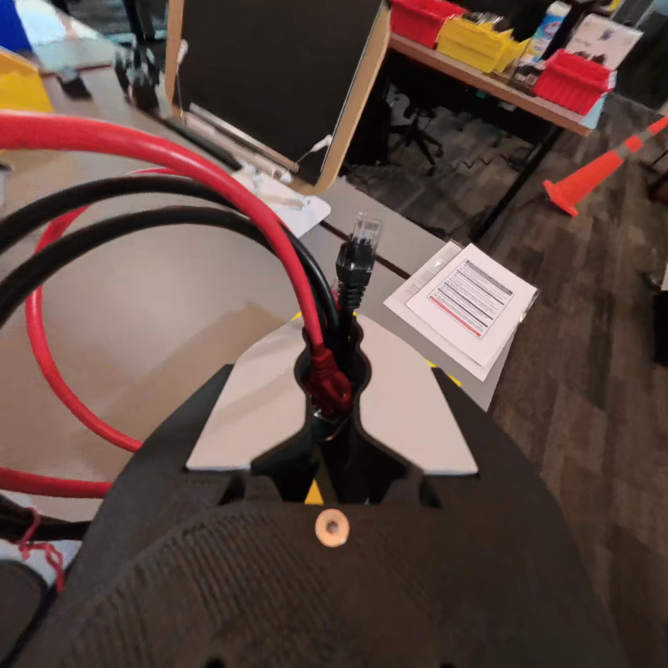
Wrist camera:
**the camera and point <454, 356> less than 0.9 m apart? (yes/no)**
yes

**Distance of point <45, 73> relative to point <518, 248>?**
approx. 2.39 m

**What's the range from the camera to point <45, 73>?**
approx. 0.68 m

